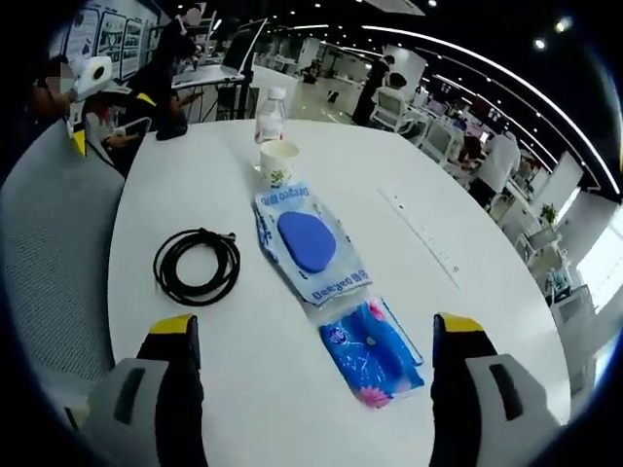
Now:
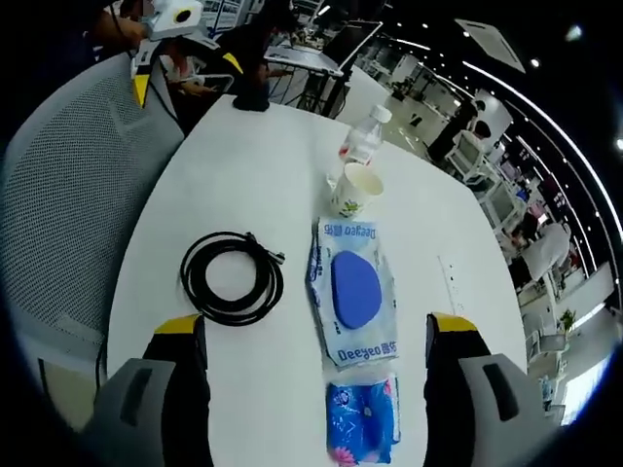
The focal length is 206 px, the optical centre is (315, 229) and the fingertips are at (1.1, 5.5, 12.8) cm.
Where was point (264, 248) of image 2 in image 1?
[216, 233]
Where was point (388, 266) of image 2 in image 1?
[330, 212]
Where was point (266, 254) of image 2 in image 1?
[219, 237]
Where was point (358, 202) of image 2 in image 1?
[281, 169]
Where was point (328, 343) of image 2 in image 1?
[300, 290]
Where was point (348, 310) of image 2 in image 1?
[308, 258]
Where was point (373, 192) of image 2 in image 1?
[289, 154]
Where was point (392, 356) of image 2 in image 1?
[367, 283]
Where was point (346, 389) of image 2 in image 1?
[337, 326]
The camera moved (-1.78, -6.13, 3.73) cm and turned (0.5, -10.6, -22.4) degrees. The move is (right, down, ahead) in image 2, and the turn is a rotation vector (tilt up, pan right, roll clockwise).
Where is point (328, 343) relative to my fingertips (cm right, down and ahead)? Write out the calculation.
Match in image 1: (300, 290)
Lens distortion: too large to triangulate
Depth ≈ 21.7 cm
Right of the camera ≈ 1.6 cm
Down from the camera ≈ 13.6 cm
Offset = (right, down, depth) - fingertips = (1.6, 13.6, 21.7) - (1.1, 5.5, 12.8) = (0.5, 8.1, 8.9) cm
Between the fingers? no
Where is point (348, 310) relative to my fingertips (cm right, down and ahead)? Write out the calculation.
Match in image 1: (308, 258)
Lens distortion: too large to triangulate
Depth ≈ 25.0 cm
Right of the camera ≈ 4.4 cm
Down from the camera ≈ 10.6 cm
Offset = (right, down, depth) - fingertips = (4.4, 10.6, 25.0) - (1.1, 5.5, 12.8) = (3.3, 5.1, 12.2) cm
Between the fingers? no
